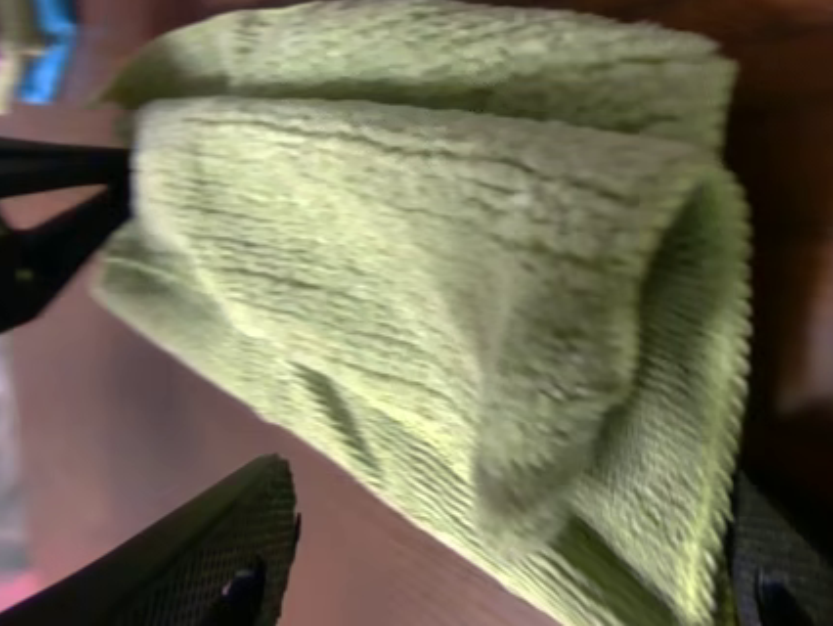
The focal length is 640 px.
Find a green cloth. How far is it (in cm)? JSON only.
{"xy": [429, 251], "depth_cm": 10.2}
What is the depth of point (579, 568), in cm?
10.3
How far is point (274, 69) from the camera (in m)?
0.161
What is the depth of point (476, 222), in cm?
8.9
